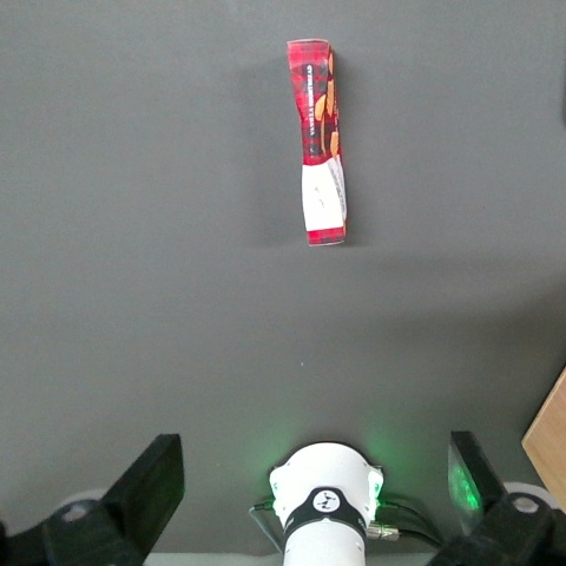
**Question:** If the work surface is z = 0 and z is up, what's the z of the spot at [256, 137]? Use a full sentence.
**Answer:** The spot at [256, 137] is 0.0 inches above the work surface.

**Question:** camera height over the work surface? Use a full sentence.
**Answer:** The lens's height over the work surface is 24.0 inches.

